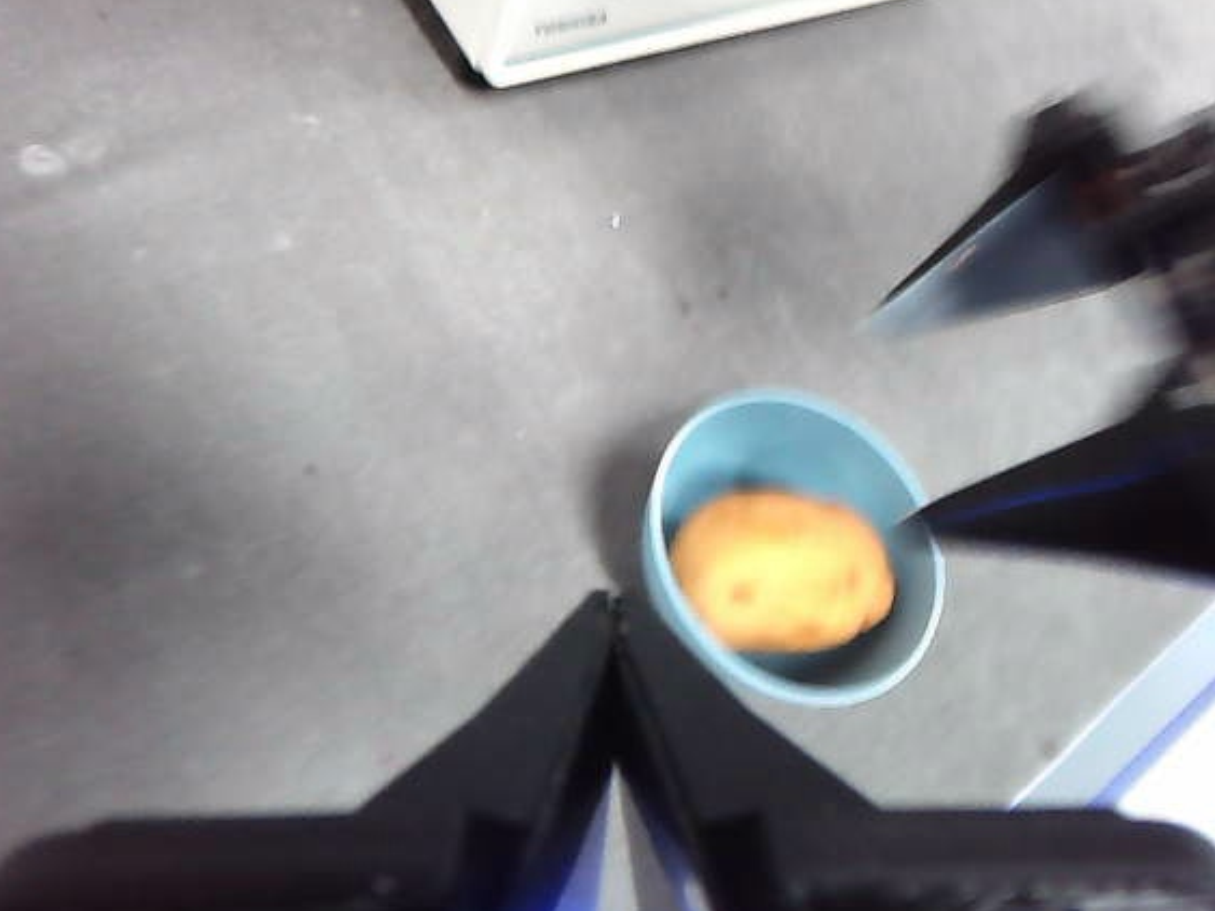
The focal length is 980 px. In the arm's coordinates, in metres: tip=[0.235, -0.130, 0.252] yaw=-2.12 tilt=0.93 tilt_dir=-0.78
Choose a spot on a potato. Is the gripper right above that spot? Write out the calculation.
Potato: at (784, 568)
Where the gripper would land: (402, 878)
Error right in the image ≈ 0.122 m
Error up in the image ≈ 0.100 m
Image right, in the arm's axes = (cos(yaw), sin(yaw)) = (cos(-2.12), sin(-2.12)) = (-0.522, -0.853)
Image up, in the arm's axes = (-sin(yaw), cos(yaw)) = (0.853, -0.522)
Move = error right × image right + error up × image up = 0.122 × (-0.522, -0.853) + 0.100 × (0.853, -0.522) = (0.022, -0.156) m
Goal = tip + move = (0.235, -0.130) + (0.022, -0.156) = (0.257, -0.286) m
Length of the move = √(0.022² + (-0.156)²) = 0.158 m
Lined up (within 0.02 m)? 0.158 ≥ 0.02, so no
